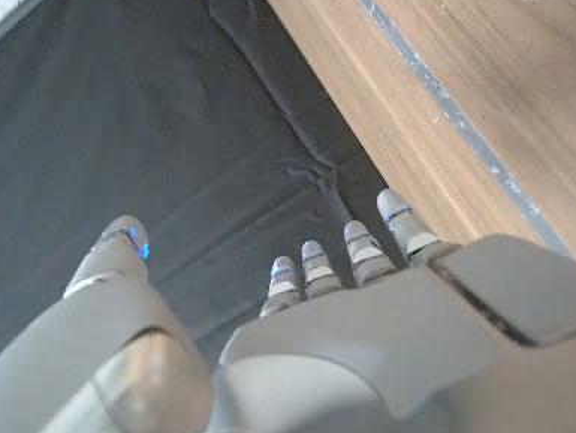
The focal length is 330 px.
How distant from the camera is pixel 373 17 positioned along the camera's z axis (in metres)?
0.283

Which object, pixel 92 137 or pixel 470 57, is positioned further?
pixel 92 137

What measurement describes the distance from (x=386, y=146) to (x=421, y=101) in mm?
138

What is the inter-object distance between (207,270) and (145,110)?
30.9 centimetres

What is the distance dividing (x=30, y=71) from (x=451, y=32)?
85.8cm

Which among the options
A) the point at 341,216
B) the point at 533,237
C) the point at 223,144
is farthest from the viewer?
the point at 223,144

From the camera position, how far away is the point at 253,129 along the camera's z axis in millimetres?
545

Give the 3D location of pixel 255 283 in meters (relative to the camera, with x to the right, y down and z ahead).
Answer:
(-0.049, 0.090, 0.483)

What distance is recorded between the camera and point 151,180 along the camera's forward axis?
1.840 ft

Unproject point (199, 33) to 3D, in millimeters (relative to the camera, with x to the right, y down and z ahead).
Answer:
(-168, -317, 617)

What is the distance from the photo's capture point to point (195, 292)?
0.495 meters

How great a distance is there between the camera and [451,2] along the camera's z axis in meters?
0.196

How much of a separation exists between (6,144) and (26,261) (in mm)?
260

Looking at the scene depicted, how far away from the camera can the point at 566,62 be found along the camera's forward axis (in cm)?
15.3

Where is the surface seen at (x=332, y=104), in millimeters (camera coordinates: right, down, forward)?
(70, -165, 533)

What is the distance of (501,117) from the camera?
8.28 inches

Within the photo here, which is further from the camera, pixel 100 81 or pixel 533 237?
pixel 100 81

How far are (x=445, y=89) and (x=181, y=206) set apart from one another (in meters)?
0.415

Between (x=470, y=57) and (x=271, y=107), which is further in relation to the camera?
(x=271, y=107)

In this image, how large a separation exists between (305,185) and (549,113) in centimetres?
34.9

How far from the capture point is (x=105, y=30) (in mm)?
676

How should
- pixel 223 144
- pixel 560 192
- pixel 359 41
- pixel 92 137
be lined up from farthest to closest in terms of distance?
pixel 92 137 > pixel 223 144 > pixel 359 41 > pixel 560 192

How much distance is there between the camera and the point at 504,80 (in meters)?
0.192
